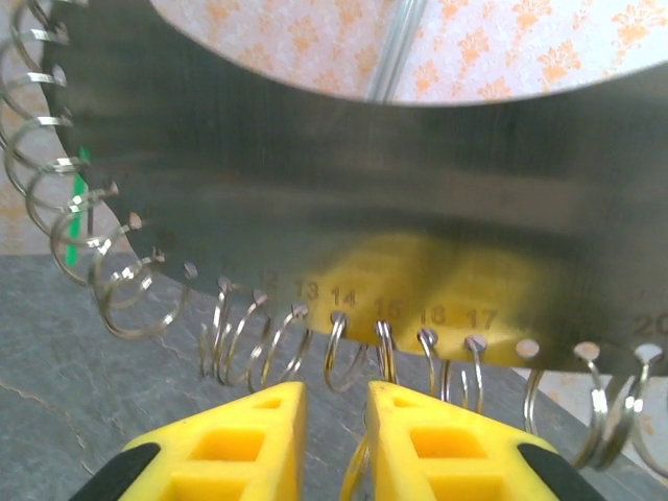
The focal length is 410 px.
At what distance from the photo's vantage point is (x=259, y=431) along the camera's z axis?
7.0 centimetres

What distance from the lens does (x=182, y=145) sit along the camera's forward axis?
0.09m

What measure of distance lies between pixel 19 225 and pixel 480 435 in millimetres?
643

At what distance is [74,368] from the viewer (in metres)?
0.36

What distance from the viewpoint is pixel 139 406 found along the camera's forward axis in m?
0.34

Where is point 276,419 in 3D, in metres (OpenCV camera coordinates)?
(-0.011, 0.030, 0.072)

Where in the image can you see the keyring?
(302,311)

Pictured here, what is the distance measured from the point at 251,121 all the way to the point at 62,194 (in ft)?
1.91

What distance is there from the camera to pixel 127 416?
1.086 feet

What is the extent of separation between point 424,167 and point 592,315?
40 mm

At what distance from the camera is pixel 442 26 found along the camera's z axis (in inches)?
27.35

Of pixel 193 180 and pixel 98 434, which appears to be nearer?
pixel 193 180

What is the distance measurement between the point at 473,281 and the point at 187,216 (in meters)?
0.06

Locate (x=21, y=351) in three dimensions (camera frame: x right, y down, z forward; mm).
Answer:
(-279, 92, 356)

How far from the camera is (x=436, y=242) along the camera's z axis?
0.251 ft

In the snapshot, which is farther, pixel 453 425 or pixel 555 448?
pixel 555 448

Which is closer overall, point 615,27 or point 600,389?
point 600,389

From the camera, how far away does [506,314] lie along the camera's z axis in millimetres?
77
